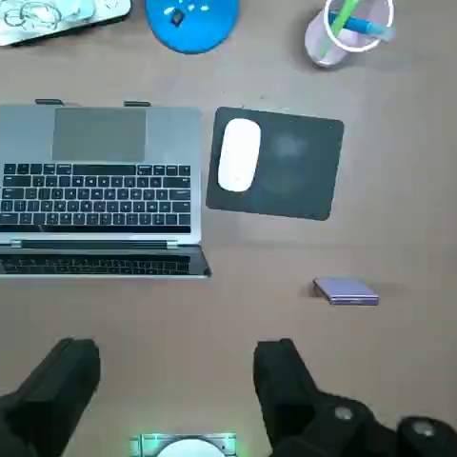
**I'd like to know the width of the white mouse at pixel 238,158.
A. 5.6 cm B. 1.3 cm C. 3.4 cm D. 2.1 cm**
A.

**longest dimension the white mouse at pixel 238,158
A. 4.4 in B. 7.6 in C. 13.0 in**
A.

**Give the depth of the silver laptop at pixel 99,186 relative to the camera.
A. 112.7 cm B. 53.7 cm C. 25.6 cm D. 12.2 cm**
B.

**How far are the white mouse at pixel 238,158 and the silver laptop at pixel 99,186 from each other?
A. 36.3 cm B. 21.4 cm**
B.

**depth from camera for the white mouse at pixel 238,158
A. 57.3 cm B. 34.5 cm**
A.

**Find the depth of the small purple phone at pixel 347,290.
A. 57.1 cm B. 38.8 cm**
A.

